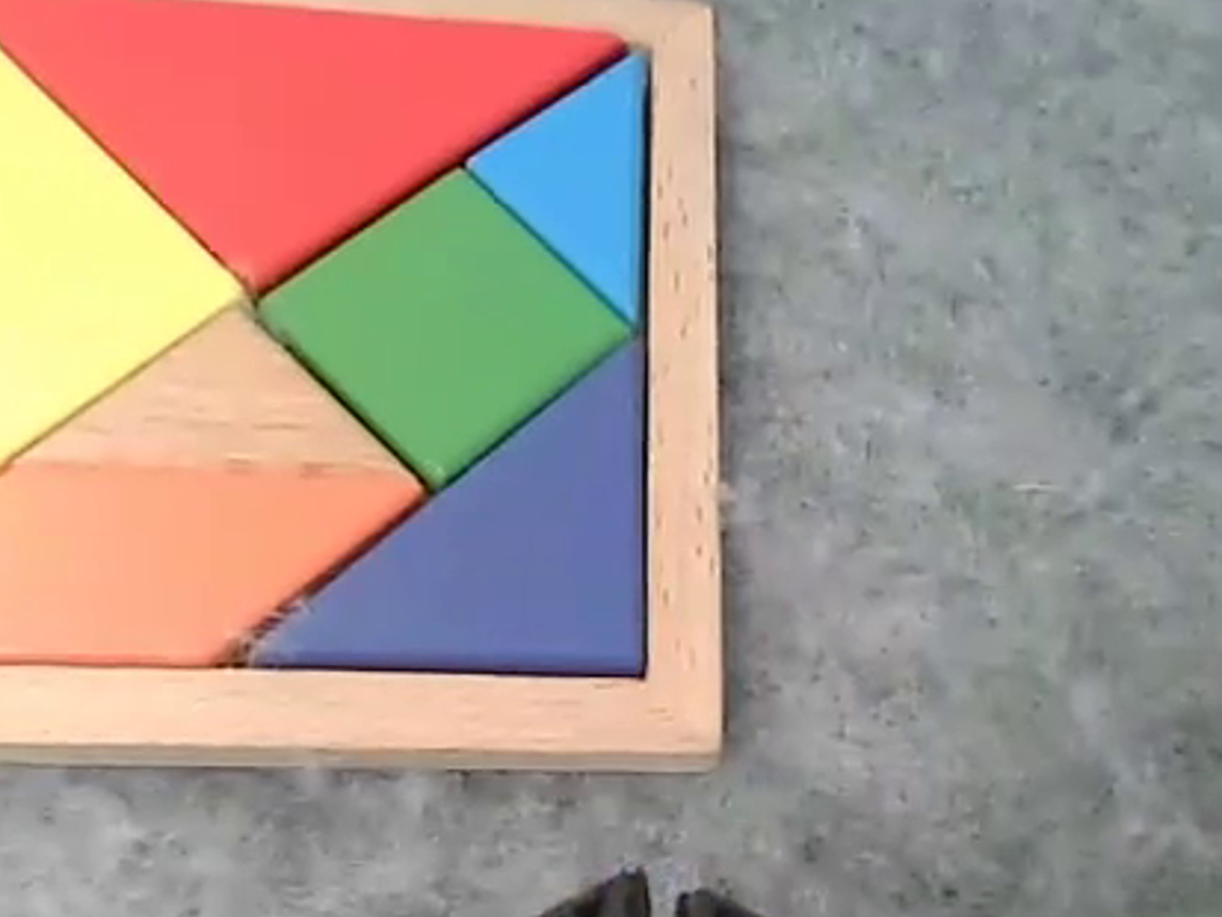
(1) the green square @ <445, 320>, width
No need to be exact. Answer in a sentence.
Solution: For the green square @ <445, 320>, the width is 0.04 metres.
